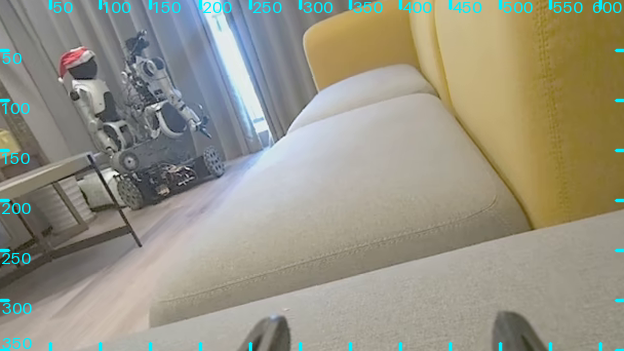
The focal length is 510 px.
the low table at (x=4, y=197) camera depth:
2.20 metres
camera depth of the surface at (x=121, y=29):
4.01 metres
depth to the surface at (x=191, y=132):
3.64 metres
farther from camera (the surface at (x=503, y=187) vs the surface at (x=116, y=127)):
the surface at (x=116, y=127)
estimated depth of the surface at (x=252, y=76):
3.98 metres
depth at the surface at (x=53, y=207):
3.35 metres
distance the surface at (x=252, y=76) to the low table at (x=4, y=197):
2.11 metres
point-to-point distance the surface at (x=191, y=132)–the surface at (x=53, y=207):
0.96 metres
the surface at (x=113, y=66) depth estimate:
4.07 metres
